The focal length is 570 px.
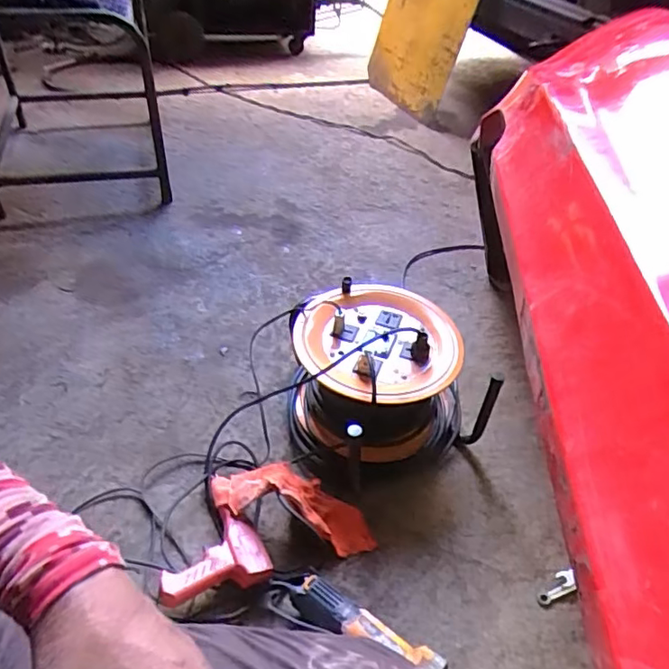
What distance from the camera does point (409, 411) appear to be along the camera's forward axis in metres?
1.051

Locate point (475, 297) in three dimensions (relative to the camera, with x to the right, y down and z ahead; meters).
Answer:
(0.349, -0.090, 1.403)

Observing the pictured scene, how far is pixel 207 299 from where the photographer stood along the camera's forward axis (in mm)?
1354

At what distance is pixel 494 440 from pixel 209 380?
0.569 meters

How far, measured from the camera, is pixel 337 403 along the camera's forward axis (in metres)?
1.051

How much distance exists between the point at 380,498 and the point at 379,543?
0.257ft

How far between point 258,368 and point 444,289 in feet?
1.723

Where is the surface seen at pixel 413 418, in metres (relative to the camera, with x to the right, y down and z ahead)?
(0.146, 0.156, 1.047)

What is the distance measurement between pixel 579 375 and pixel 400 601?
1.769ft

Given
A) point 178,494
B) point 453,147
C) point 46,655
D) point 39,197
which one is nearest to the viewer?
point 46,655

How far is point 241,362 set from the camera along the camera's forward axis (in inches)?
46.98

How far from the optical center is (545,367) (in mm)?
477

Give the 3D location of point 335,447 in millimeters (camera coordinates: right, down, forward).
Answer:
(2, 195, 976)

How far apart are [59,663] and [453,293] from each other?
4.096 feet

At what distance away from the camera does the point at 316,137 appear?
2.247 metres

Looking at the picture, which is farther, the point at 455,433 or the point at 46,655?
the point at 455,433

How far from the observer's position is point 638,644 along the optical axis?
0.310 m

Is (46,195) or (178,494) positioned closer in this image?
(178,494)

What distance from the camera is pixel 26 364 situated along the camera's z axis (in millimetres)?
1167

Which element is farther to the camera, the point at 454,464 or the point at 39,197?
the point at 39,197

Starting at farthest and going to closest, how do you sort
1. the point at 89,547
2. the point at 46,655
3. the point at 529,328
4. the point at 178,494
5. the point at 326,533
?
1. the point at 178,494
2. the point at 326,533
3. the point at 529,328
4. the point at 89,547
5. the point at 46,655

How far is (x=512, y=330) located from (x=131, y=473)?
0.854m

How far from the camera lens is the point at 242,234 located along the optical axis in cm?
159.4
